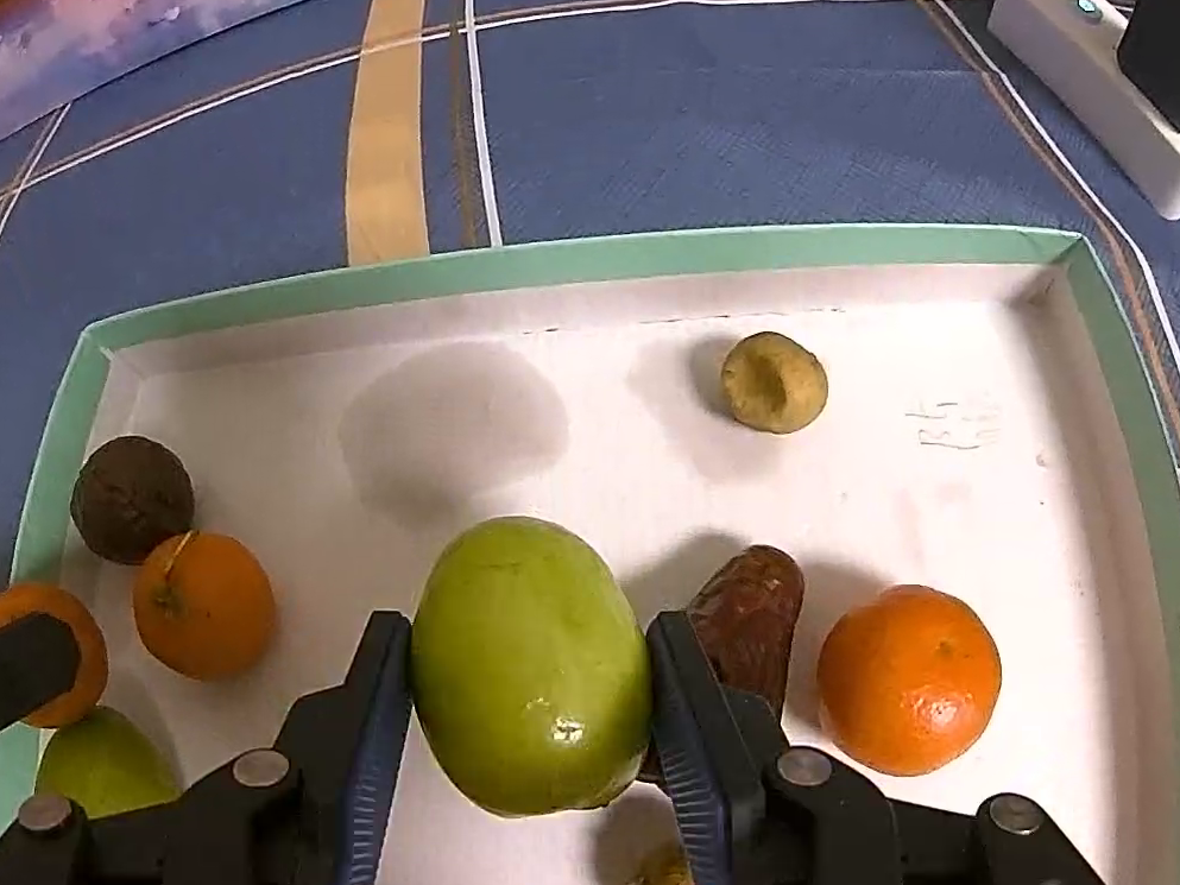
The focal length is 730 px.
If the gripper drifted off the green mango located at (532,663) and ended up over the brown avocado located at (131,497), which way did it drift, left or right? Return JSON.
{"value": "left"}
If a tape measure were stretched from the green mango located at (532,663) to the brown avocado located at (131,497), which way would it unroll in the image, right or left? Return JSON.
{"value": "left"}
